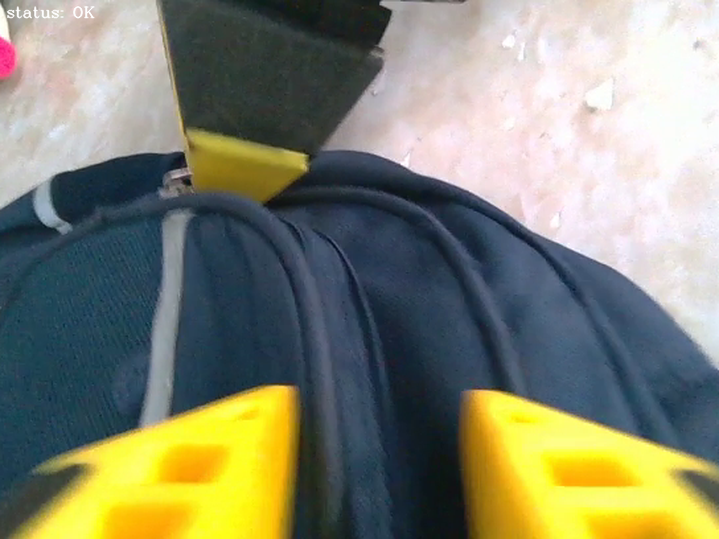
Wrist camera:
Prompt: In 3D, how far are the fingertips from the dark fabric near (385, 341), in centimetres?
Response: The dark fabric near (385, 341) is 3.9cm away.

